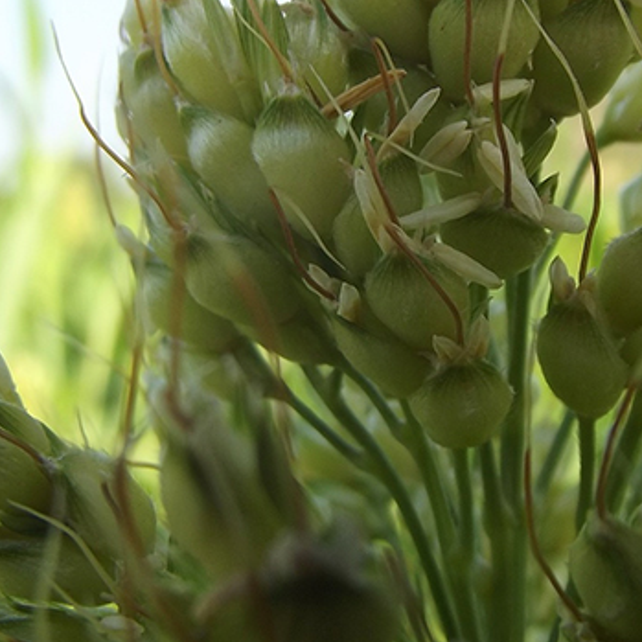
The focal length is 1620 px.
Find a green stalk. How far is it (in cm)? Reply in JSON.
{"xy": [396, 492], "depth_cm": 6.3}
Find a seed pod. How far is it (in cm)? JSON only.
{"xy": [208, 52], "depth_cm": 6.1}
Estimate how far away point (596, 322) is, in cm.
5.7
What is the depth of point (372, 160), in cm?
5.6
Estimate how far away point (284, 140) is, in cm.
5.7
